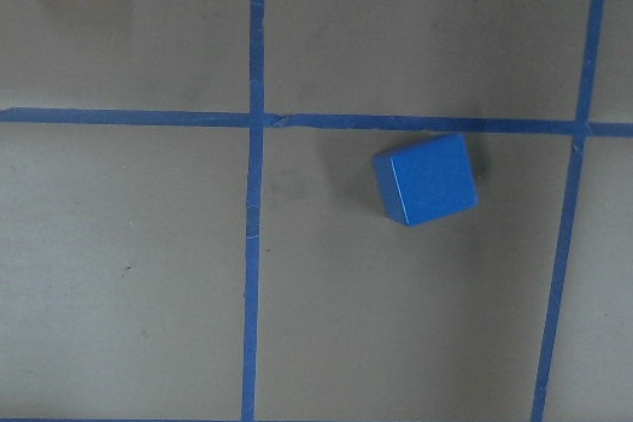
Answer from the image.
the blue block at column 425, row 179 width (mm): 62
